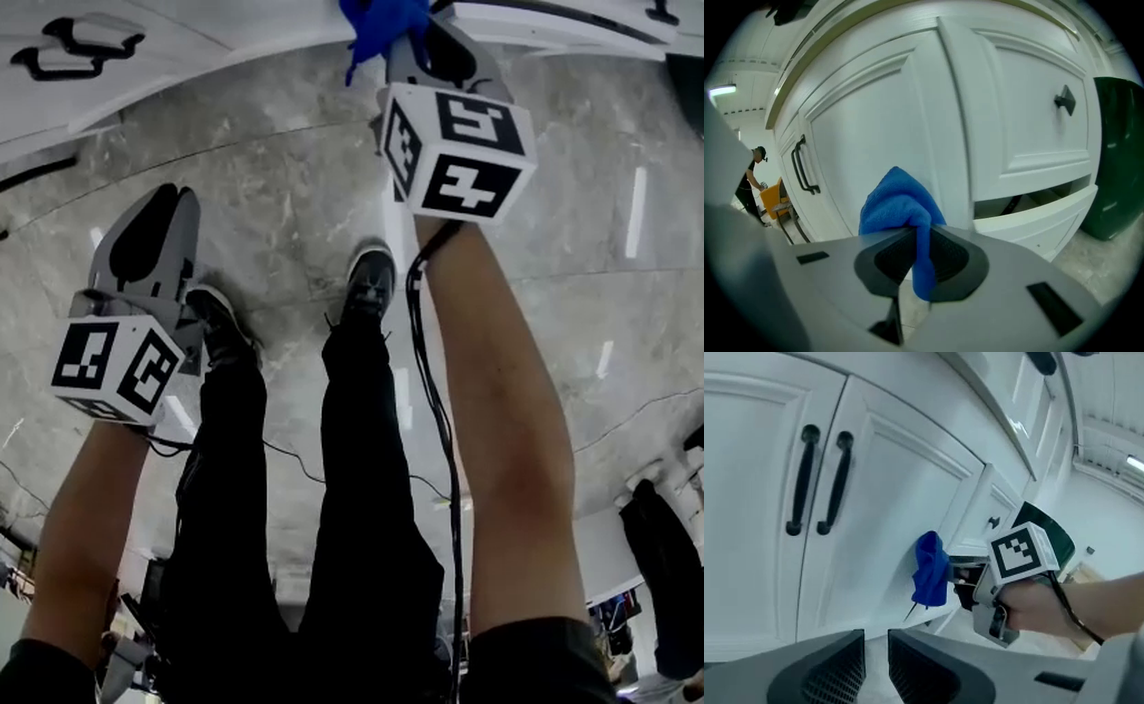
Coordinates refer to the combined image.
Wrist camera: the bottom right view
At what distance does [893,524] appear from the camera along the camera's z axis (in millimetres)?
263

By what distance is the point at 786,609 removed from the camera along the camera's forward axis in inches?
7.20

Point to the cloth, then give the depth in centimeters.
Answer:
[930,567], 30.1 centimeters

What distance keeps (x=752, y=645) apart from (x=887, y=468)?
1.262 ft

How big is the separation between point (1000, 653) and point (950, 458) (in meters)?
0.273

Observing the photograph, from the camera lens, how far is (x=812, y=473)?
6.02 inches

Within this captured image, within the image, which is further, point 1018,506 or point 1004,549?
point 1018,506

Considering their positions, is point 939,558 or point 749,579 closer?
point 749,579

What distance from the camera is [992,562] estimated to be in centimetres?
22.4

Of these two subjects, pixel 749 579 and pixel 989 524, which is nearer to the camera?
pixel 749 579

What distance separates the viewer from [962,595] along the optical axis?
0.923ft

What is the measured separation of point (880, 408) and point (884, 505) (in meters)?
0.125

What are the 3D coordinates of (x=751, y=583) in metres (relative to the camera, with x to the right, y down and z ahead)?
(-0.222, 0.068, 0.138)

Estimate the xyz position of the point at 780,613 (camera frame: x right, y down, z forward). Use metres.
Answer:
(-0.218, 0.132, 0.177)

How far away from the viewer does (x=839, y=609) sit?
10.25 inches

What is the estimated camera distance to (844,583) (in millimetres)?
245

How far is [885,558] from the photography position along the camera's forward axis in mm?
283

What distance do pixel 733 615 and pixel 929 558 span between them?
0.343 meters

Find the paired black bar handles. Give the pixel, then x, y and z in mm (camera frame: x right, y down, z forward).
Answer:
(803,481), at (-112, -49, 133)
